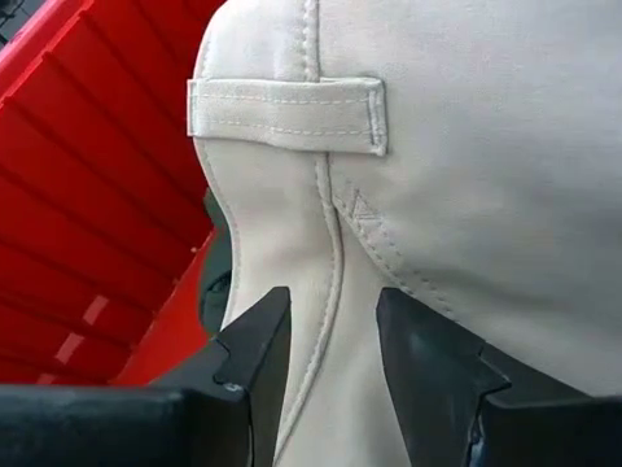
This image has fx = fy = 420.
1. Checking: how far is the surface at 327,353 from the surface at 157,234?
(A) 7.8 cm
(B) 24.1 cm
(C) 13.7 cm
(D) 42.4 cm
B
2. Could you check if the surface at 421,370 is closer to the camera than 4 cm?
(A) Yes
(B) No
B
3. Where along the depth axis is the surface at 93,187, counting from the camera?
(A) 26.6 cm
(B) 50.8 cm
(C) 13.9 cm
A
